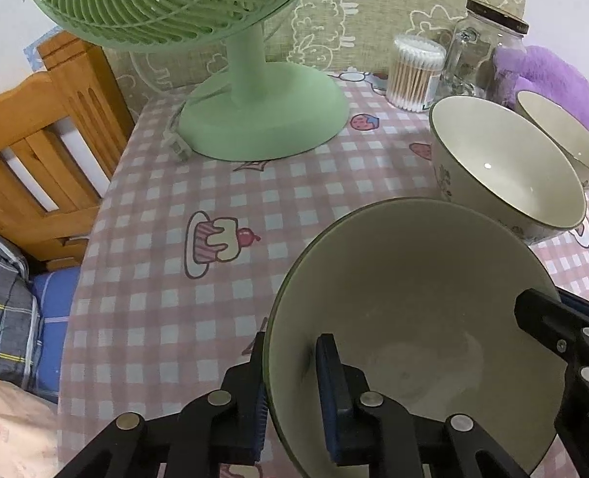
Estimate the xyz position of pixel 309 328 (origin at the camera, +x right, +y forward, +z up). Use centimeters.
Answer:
(0.6, 11.0, -3.4)

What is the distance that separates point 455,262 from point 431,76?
0.225 meters

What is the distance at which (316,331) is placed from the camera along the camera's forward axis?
0.373 feet

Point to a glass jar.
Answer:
[474, 55]

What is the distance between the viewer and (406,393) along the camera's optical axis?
129 mm

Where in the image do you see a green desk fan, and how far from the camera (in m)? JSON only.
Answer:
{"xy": [260, 114], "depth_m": 0.250}

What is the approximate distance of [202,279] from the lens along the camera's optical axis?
0.183 m

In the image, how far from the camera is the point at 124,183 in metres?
0.237

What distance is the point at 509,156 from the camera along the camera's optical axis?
18.8 cm

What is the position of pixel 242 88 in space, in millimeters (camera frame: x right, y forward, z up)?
(-47, 250, 140)

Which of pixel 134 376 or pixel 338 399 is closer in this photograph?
pixel 338 399

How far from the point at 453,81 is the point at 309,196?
0.723ft

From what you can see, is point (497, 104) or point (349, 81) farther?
point (349, 81)

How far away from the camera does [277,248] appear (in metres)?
0.195

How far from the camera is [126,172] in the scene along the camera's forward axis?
0.804ft

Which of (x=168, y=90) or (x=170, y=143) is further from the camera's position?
(x=168, y=90)

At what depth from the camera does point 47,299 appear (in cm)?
48.6

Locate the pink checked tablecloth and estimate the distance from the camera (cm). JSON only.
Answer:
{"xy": [172, 265], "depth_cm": 18.9}

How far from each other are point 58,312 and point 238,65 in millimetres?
586

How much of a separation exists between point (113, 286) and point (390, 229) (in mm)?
181
